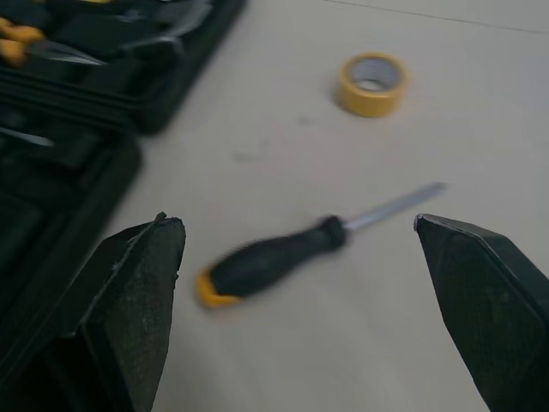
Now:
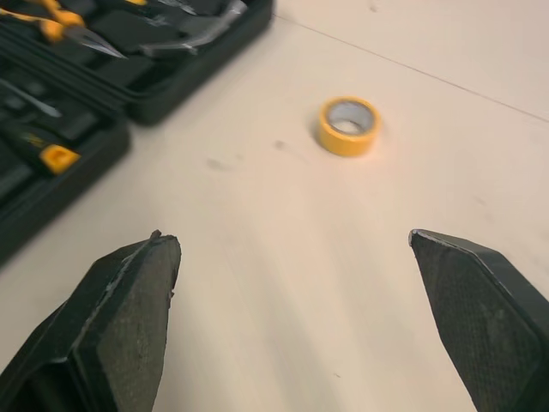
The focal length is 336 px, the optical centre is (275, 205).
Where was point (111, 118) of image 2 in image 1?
[116, 132]
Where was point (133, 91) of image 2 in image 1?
[132, 96]
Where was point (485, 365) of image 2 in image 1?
on the gripper
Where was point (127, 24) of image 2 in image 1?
[96, 27]
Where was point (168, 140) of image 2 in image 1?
[182, 142]
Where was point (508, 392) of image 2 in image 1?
on the gripper
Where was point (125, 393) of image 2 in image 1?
on the gripper
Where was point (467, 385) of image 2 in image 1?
on the gripper
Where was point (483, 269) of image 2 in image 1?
on the gripper
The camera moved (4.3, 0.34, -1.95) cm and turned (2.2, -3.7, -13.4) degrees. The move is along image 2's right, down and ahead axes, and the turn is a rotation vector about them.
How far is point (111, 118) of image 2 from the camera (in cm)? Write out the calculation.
In image 1: (116, 132)
Lens distortion: small
Without the rotation = (116, 132) rotated by (-2.2, 3.7, 13.4) degrees = (162, 116)
Parallax in x = 162 - 111 = 51 px
Pixels from centre = 162 - 275 = -113 px
Depth = (focal length * move right - pixels from centre * move ahead) / parallax = (336 * 4.3 - (-113) * (-1.95)) / 51 = (1444.8 - 220.35) / 51 = 1224.45 / 51 = 24.0 cm
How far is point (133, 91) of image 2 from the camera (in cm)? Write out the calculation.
In image 1: (132, 96)
Lens distortion: small
Without the rotation = (132, 96) rotated by (-2.2, 3.7, 13.4) degrees = (185, 86)
Parallax in x = 185 - 133 = 52 px
Pixels from centre = 185 - 275 = -90 px
Depth = (focal length * move right - pixels from centre * move ahead) / parallax = (336 * 4.3 - (-90) * (-1.95)) / 52 = (1444.8 - 175.5) / 52 = 1269.3 / 52 = 24.4 cm
